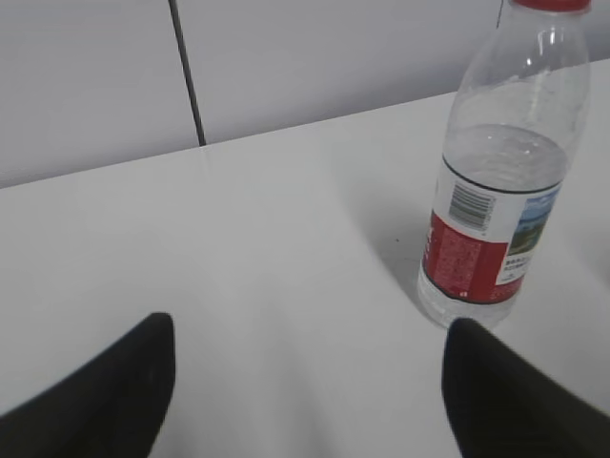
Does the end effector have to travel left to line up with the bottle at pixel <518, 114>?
no

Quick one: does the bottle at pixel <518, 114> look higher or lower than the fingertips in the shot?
higher

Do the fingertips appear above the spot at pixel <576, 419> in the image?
yes

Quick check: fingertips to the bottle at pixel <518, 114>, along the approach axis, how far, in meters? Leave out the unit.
0.120

